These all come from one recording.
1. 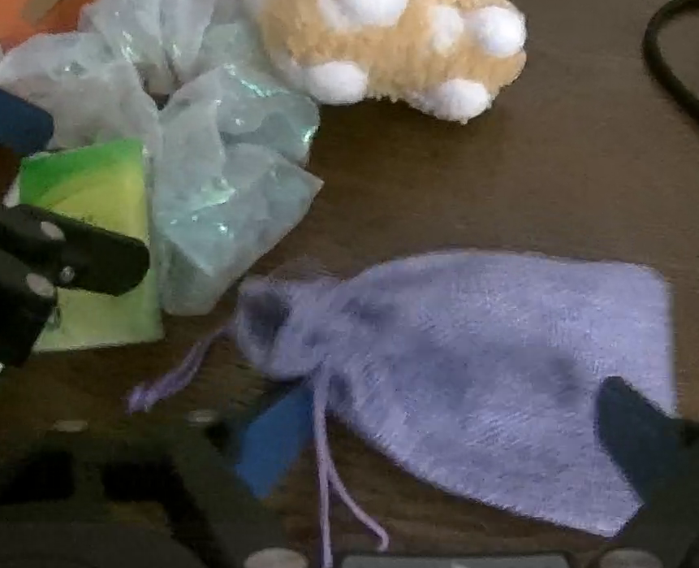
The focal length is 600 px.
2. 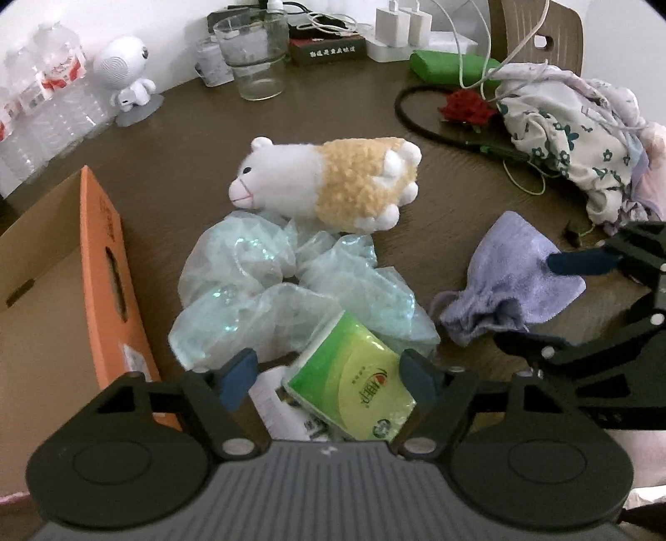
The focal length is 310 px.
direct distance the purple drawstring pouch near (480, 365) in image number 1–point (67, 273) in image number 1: 0.112 meters
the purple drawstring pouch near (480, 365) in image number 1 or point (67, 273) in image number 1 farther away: the purple drawstring pouch near (480, 365) in image number 1
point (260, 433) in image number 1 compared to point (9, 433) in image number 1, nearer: point (260, 433) in image number 1
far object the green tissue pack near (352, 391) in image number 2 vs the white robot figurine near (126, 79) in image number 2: the white robot figurine
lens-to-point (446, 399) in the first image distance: 0.166 meters
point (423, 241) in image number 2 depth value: 0.227 meters
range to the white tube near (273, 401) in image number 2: 0.149 meters
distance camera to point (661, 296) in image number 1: 0.185 meters
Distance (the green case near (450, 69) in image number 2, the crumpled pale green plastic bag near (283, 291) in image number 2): 0.384 meters
